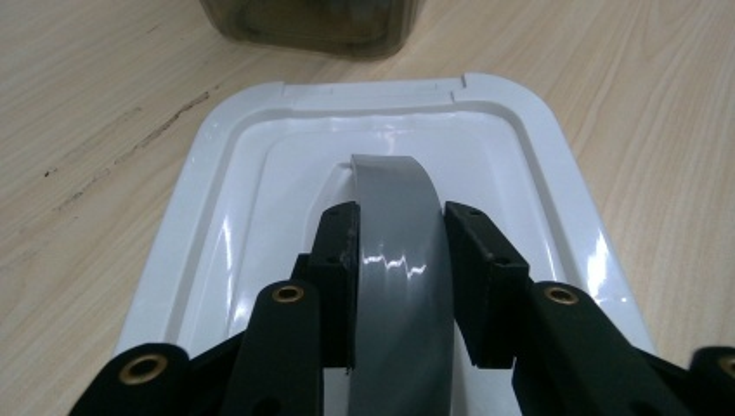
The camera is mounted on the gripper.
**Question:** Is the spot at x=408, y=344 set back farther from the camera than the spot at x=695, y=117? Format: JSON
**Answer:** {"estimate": false}

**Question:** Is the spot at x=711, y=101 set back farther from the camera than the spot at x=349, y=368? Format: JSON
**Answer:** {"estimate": true}

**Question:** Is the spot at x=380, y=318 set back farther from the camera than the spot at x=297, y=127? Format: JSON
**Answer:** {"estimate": false}

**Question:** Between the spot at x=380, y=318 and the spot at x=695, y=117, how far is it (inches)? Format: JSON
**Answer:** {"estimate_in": 8.1}

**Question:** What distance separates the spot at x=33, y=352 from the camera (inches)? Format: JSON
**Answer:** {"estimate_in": 5.4}

